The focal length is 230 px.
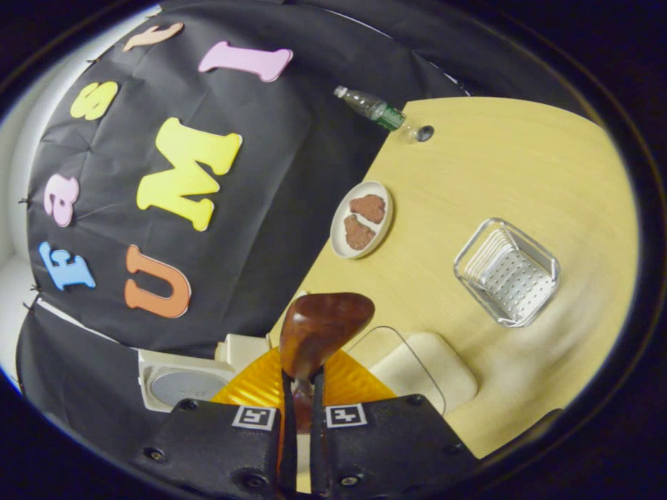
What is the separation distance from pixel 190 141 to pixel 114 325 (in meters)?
0.904

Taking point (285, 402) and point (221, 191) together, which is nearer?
point (285, 402)

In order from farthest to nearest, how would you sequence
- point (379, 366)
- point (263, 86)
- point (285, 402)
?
point (263, 86) → point (379, 366) → point (285, 402)

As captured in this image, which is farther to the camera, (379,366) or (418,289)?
(418,289)

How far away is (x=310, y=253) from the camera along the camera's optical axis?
0.788 metres

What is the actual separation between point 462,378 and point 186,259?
861 mm

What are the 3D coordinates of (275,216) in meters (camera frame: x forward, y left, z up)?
(0.711, 0.184, 0.122)

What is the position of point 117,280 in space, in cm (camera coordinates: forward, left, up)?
(58.1, 82.7, -13.4)

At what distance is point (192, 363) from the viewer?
33.1cm

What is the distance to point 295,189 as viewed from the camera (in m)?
0.686

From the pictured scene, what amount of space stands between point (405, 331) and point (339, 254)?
0.871 ft

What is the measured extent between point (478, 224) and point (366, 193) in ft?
1.058

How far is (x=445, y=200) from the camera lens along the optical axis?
0.356 metres

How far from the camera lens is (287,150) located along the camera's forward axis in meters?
0.628

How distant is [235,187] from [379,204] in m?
0.451

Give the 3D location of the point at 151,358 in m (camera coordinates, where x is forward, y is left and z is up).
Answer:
(0.288, 0.345, -0.246)

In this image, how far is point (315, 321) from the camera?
0.241 feet

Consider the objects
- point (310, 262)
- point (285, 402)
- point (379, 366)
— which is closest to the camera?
point (285, 402)

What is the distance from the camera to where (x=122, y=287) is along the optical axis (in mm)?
590

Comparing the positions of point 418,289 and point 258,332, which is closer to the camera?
point 418,289

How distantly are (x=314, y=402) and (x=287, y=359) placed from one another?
0.026 metres

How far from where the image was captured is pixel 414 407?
0.060m

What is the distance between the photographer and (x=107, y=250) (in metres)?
0.558
